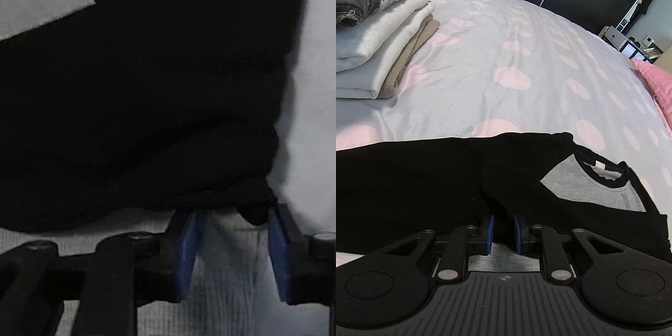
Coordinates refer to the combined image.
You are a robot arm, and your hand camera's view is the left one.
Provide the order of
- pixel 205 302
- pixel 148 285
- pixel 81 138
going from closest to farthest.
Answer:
pixel 148 285
pixel 205 302
pixel 81 138

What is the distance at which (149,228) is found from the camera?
0.543 feet

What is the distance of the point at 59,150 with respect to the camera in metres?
0.197

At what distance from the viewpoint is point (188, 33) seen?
7.40 inches

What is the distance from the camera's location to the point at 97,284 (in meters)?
0.080

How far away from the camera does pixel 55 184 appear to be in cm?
19.6

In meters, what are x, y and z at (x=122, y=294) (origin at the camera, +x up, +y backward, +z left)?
(-0.022, -0.077, 0.008)

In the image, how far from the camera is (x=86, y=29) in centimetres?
20.6

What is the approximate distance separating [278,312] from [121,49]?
4.97 inches

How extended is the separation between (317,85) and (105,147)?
3.48 inches

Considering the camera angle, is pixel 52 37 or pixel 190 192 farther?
pixel 52 37

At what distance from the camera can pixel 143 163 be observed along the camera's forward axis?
0.183 metres

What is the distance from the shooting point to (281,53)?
0.574 ft

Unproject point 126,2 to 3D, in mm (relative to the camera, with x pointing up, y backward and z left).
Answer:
(75, -203, 21)

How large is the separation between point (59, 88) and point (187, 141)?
6.5 cm

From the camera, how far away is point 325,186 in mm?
166

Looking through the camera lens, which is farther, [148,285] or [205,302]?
[205,302]

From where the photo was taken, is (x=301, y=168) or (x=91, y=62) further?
(x=91, y=62)

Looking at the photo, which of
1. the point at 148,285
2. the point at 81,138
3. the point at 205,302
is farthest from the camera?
the point at 81,138

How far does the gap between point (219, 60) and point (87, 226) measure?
84mm

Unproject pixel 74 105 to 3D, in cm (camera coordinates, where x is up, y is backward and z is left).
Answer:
(2.6, -19.7, 4.1)

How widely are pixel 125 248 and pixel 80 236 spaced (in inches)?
3.44

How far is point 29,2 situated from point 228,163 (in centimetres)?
14.1
